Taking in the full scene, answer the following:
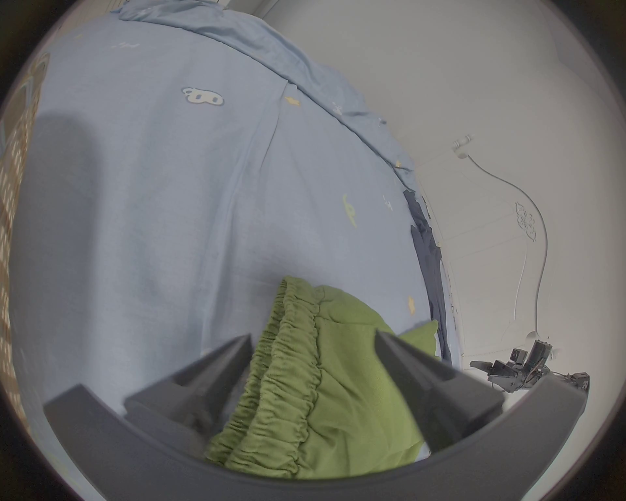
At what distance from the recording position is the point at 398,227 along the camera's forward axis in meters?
0.391

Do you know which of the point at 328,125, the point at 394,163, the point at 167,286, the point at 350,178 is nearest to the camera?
the point at 167,286

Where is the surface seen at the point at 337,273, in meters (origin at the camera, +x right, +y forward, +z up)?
(0.026, 0.175, -0.024)

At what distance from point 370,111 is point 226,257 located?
0.679 metres

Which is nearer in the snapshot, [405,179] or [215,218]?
[215,218]

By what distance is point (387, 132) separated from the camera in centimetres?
54.4

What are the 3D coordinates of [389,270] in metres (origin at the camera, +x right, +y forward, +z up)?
(0.127, 0.267, -0.034)

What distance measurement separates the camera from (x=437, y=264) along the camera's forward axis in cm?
62.6

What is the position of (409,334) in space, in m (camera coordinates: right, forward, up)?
(0.153, 0.231, -0.133)

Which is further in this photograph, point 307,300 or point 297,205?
point 297,205

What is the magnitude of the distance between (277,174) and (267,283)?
0.358 feet

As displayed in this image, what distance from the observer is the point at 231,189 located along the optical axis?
0.396ft

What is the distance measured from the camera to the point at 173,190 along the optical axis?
0.090m

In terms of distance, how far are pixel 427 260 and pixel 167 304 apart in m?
0.568

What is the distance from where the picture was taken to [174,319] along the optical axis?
72 mm

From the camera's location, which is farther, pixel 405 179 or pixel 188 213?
pixel 405 179

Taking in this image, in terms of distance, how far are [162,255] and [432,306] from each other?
0.535m

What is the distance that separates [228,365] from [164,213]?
9.5 centimetres

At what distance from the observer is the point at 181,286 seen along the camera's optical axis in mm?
80

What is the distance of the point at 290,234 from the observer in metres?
0.147

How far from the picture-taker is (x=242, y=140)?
142mm

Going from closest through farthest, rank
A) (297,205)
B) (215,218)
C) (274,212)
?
1. (215,218)
2. (274,212)
3. (297,205)

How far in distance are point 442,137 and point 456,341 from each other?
4.583 feet
